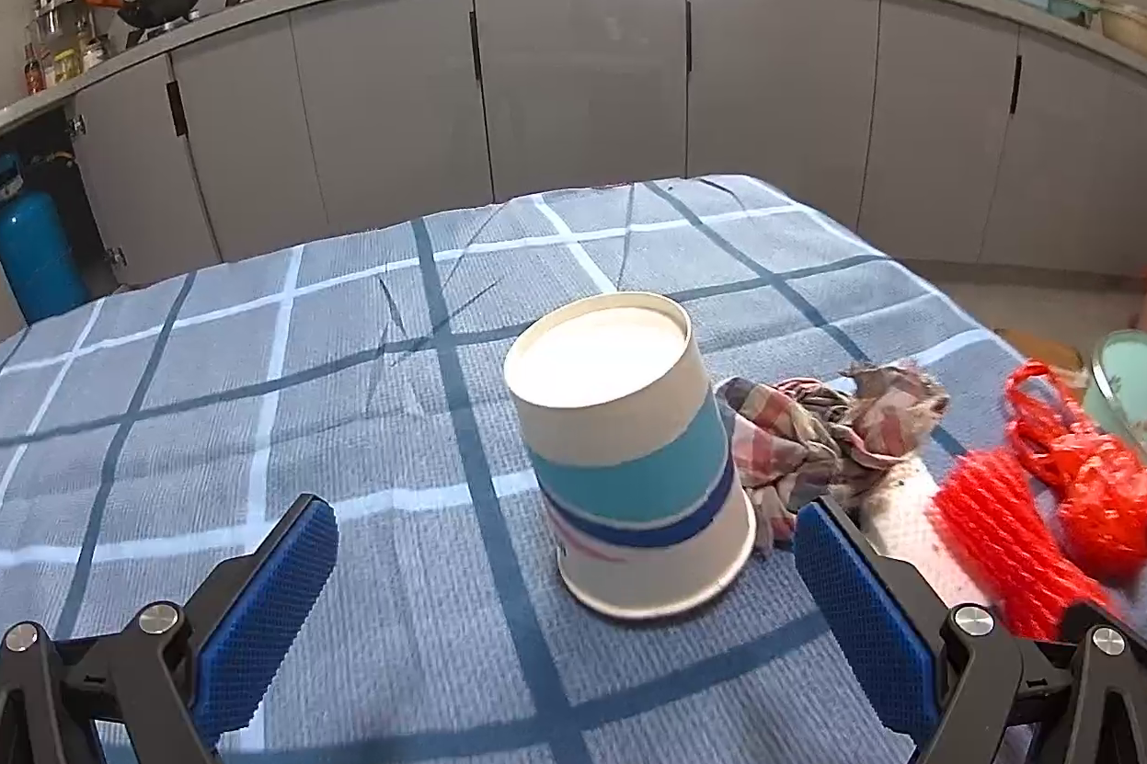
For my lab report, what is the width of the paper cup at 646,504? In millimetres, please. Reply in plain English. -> The physical width of the paper cup at 646,504 comes out to 53 millimeters.
